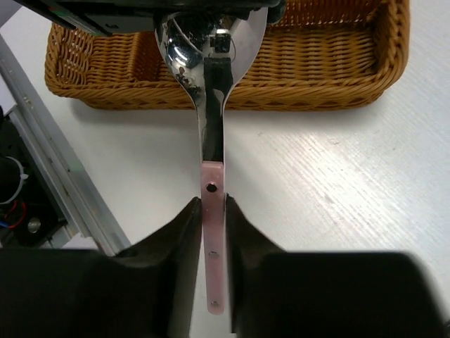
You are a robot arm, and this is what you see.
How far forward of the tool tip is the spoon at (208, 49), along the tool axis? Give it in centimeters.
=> Roughly 2.8 cm.
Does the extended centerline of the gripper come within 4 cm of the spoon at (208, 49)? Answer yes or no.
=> No
